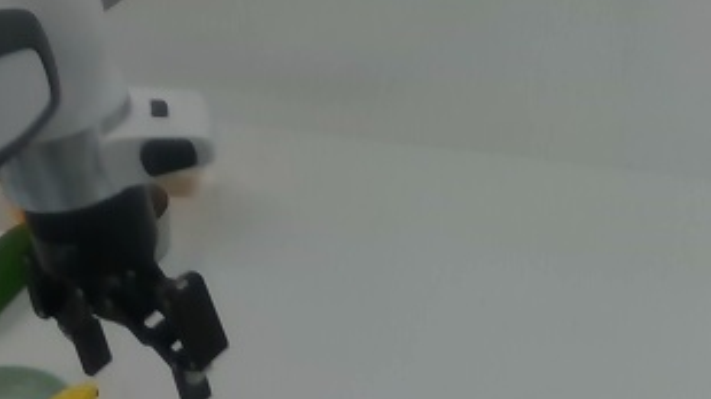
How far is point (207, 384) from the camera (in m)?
0.90
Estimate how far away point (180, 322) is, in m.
0.85
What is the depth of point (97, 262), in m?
0.84
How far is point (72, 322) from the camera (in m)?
0.91
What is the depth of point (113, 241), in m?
0.84
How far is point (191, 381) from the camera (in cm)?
89.1
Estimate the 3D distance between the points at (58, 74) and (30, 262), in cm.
19.0
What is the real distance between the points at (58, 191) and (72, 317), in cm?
13.6
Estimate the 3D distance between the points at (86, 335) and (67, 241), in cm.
13.2
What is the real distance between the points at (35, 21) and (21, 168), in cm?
9.7
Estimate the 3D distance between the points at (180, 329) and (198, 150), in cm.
11.4
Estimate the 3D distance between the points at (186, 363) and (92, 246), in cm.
10.2
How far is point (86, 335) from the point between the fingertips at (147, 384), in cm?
5.4
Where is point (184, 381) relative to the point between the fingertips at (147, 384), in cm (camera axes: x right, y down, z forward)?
3.3, -0.7, -4.4
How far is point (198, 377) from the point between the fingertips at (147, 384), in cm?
6.2
